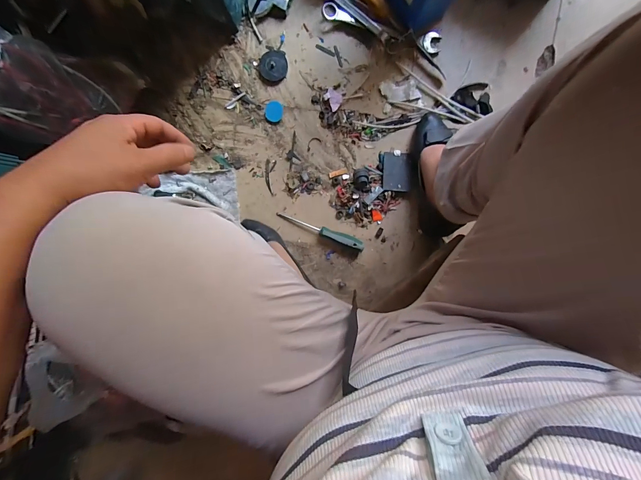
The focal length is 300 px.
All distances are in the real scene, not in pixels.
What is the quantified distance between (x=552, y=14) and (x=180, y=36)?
740mm

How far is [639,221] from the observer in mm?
241

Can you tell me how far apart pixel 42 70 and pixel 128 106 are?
123 millimetres

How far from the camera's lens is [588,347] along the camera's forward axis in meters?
0.26

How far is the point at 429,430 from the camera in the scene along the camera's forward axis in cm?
15.4

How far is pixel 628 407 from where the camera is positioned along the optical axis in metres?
0.12

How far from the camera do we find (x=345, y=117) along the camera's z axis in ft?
2.00

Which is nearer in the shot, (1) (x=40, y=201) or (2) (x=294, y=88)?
(1) (x=40, y=201)

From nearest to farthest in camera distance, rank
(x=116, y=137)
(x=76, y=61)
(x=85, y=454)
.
(x=116, y=137) < (x=76, y=61) < (x=85, y=454)

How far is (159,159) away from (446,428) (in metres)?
0.28

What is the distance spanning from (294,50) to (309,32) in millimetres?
47

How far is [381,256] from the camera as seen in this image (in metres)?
0.63

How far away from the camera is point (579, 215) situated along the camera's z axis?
0.27 metres

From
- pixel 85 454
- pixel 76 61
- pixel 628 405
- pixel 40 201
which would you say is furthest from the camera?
pixel 85 454

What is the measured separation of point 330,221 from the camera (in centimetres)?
63.0

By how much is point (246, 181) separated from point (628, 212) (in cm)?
56.5

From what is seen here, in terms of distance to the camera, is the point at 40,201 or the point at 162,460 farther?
the point at 162,460

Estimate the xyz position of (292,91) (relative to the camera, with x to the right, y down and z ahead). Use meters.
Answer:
(-0.058, -0.305, 0.609)

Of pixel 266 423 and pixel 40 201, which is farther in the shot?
pixel 266 423

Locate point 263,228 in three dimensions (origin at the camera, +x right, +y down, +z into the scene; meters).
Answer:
(-0.119, -0.024, 0.617)

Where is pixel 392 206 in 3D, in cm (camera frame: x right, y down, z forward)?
(14.9, -7.0, 61.6)

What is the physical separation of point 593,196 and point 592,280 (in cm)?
7.4

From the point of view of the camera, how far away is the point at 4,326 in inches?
7.65
